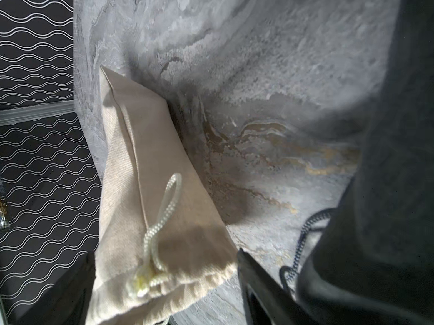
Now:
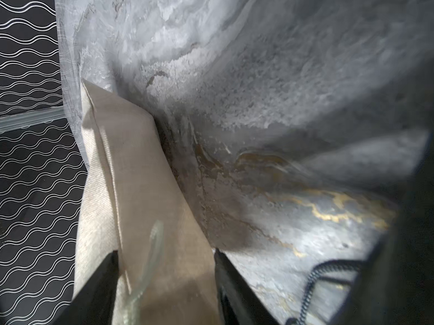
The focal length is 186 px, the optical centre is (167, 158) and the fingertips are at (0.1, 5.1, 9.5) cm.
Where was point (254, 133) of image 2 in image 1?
[258, 105]
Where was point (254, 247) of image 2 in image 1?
[255, 212]
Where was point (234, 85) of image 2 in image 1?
[242, 64]
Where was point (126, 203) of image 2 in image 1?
[145, 164]
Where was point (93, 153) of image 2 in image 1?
[115, 126]
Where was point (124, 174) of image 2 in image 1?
[142, 142]
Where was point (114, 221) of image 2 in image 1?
[135, 176]
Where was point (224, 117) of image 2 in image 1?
[232, 93]
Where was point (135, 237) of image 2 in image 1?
[153, 190]
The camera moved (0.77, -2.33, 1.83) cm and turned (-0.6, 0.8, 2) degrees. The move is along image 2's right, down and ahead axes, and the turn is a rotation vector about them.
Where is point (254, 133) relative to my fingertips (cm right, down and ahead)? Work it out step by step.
In image 1: (258, 105)
Lens distortion: small
Without the rotation = (258, 105) rotated by (0.6, -0.8, -2) degrees = (253, 100)
Disparity in y = 100 - 133 = -33 px
Pixels from centre = 100 - 158 = -58 px
Depth = (focal length * move down - pixels from centre * move ahead) / disparity = (186 * (-2.33) - (-58) * 1.83) / (-33) = (-433.38 - (-106.14)) / (-33) = -327.24 / (-33) = 9.9 cm
Right of the camera = (x - centre x) * depth / focal length = (254 - 167) * 9.9 / 186 = 4.6 cm
Down from the camera = (y - centre y) * depth / focal length = (133 - 158) * 9.9 / 186 = -1.3 cm
Offset = (right, down, depth) - fingertips = (4.6, -1.3, 9.9) - (0.1, 5.1, 9.5) = (4.5, -6.4, 0.4) cm
If I closed now, would that point be between the fingertips? no
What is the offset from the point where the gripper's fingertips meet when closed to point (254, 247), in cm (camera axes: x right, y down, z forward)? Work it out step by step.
In image 1: (255, 212)
Lens distortion: small
Without the rotation = (255, 212) rotated by (0.6, -0.8, -2) degrees = (253, 207)
Disparity in y = 207 - 247 = -40 px
Pixels from centre = 207 - 158 = 49 px
Depth = (focal length * move down - pixels from centre * move ahead) / disparity = (186 * (-2.33) - 49 * 1.83) / (-40) = (-433.38 - 89.67) / (-40) = -523.05 / (-40) = 13.1 cm
Right of the camera ~ 6.2 cm
Down from the camera ~ 5.8 cm
Offset = (right, down, depth) - fingertips = (6.2, 5.8, 13.1) - (0.1, 5.1, 9.5) = (6.1, 0.7, 3.6) cm
If I closed now, would that point be between the fingertips? no
